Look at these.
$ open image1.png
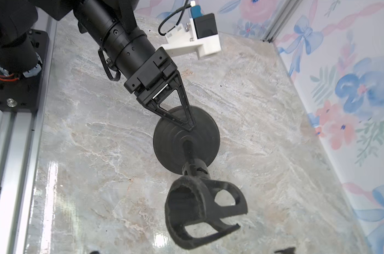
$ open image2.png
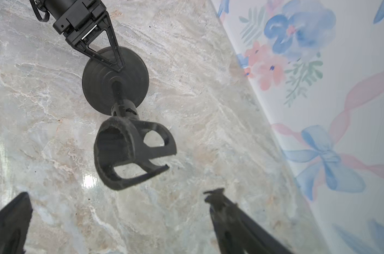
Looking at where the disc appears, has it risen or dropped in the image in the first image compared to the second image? Dropped.
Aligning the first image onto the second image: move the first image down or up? Up.
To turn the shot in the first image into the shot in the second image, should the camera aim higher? No.
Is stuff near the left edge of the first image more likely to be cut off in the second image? Yes.
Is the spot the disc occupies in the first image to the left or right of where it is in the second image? Right.
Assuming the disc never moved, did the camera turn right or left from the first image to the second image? Right.
